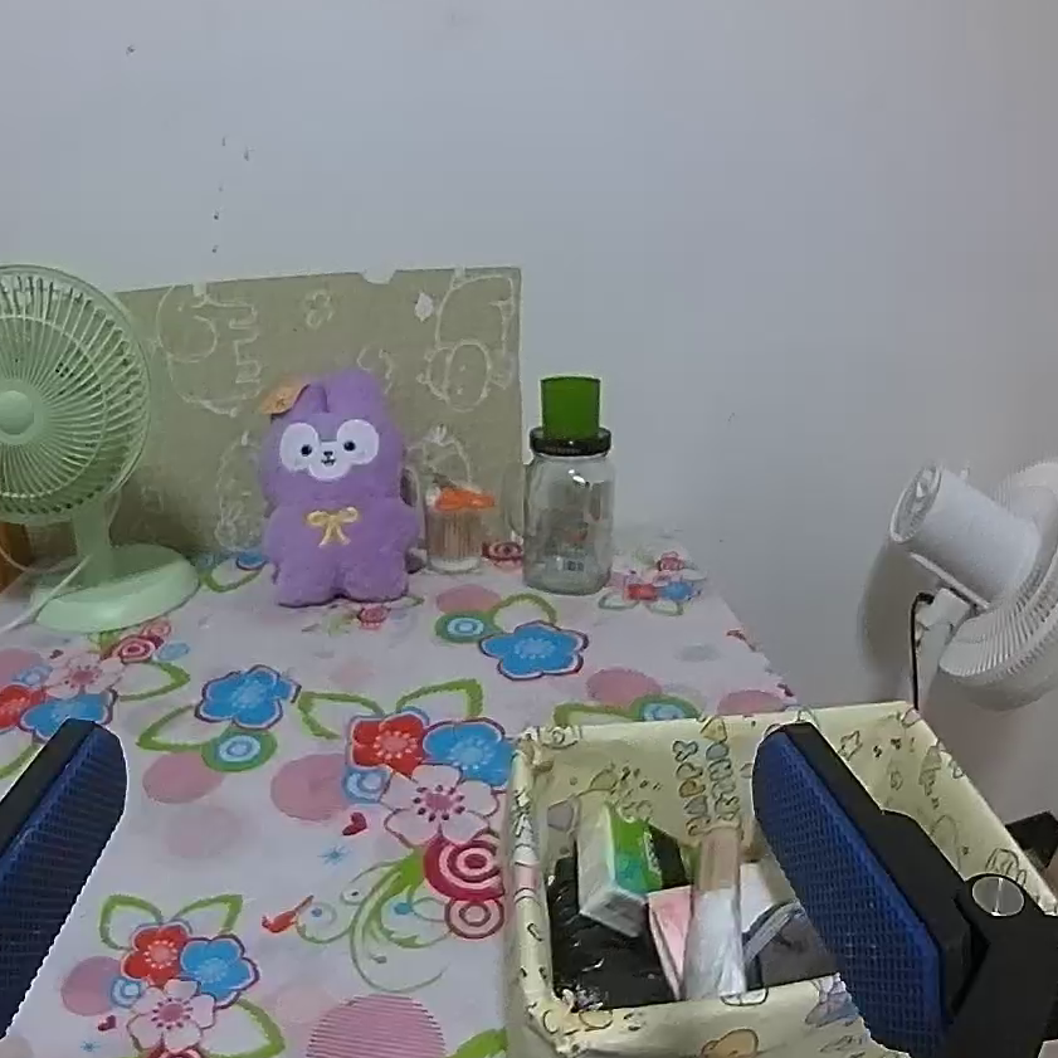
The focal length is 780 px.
Planning a pinch grasp on the purple plush toy: how wide is it?
[A] 12.6 cm
[B] 7.4 cm
[C] 4.4 cm

A

How far apart, point to point, are the purple plush toy at [341, 525] and the pale yellow fabric box at [760, 1053]?
[A] 100.2 cm
[B] 180.9 cm
[C] 55.5 cm
[D] 326.4 cm

C

Estimate the distance from the camera to the purple plush toy.
[A] 68.3 cm
[B] 47.6 cm

A

